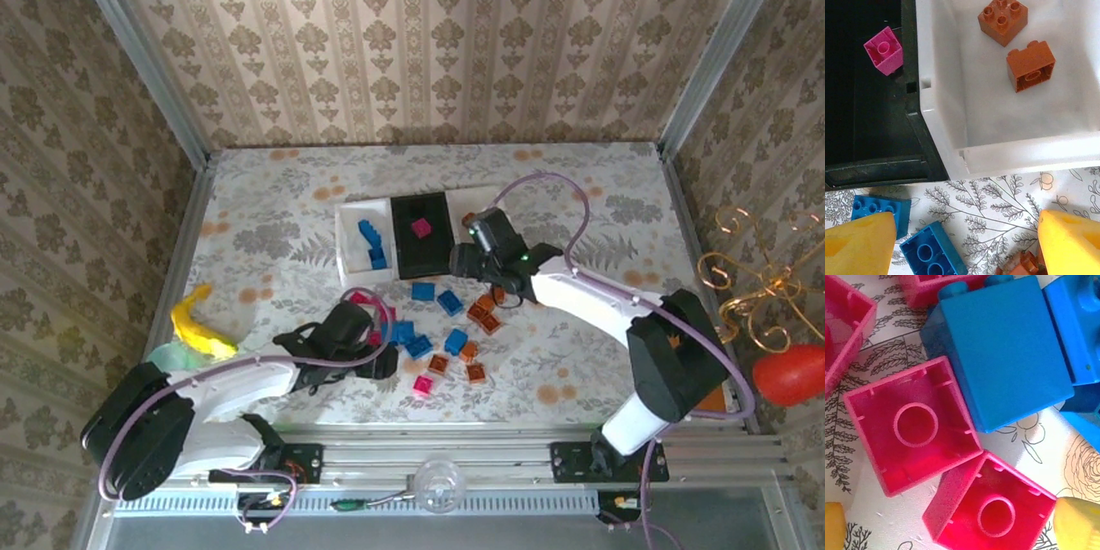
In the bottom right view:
- What's the camera's distance to point (980, 499), in centimetres?
- about 9.1 cm
- Point (904, 301) — depth, in centimetres?
- about 10.1 cm
- Please compare point (1013, 457) and point (1019, 332) and say which is nearer to the camera.
- point (1019, 332)
- Any idea how far point (904, 301) is from point (864, 419), in centimetres?
- about 4.6 cm
- 5 cm — is point (1075, 508) closer than that to the camera? (yes/no)
- no
- Could you estimate how far point (864, 419) is from the camera, in centimetres?
- about 9.2 cm
- How far would I have to move to get from point (1019, 332) to point (895, 352) in a straight line, in centimetres?
- about 4.5 cm
